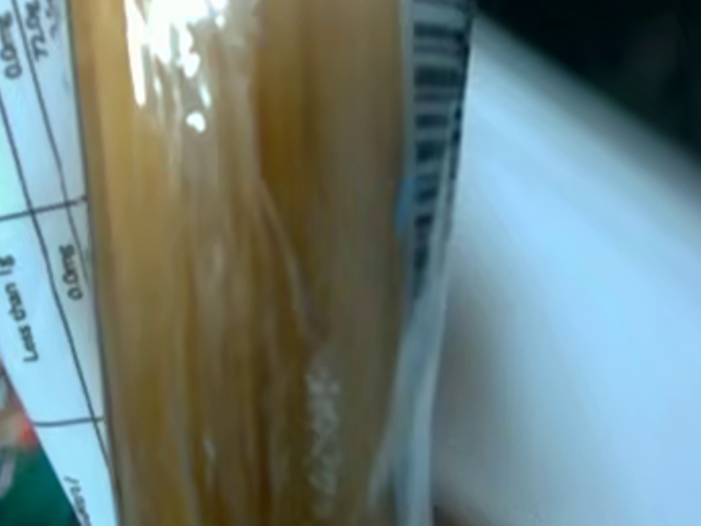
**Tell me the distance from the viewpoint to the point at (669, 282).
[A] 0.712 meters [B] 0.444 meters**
B

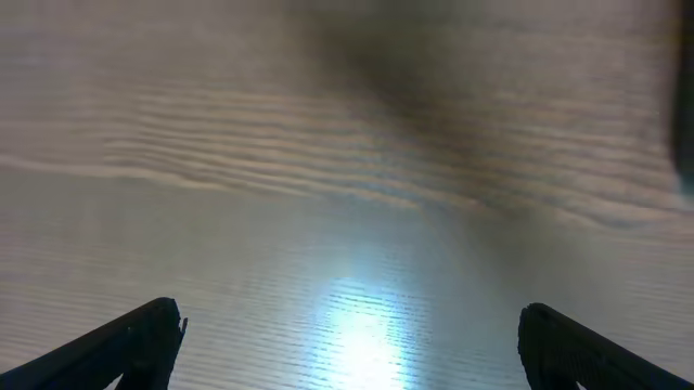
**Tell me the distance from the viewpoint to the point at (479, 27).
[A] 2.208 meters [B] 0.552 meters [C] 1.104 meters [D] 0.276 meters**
D

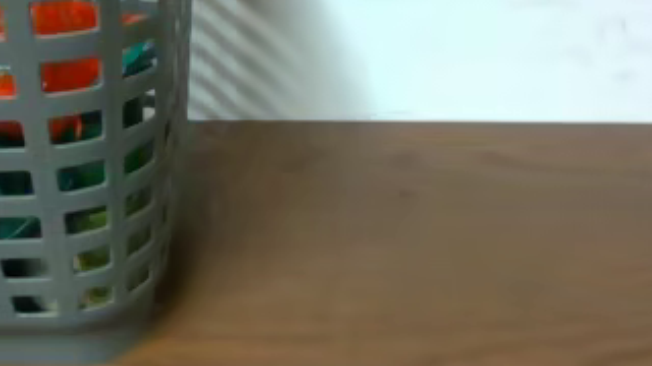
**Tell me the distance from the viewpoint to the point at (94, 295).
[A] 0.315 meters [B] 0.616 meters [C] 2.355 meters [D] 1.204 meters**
A

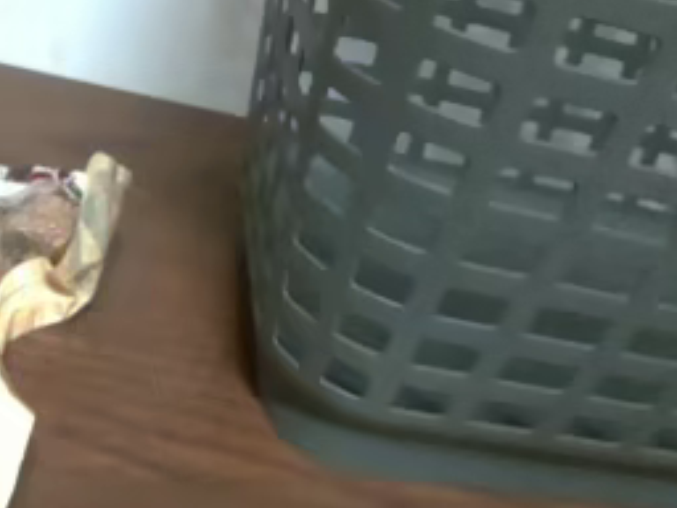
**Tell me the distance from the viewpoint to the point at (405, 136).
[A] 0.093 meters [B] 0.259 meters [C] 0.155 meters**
B

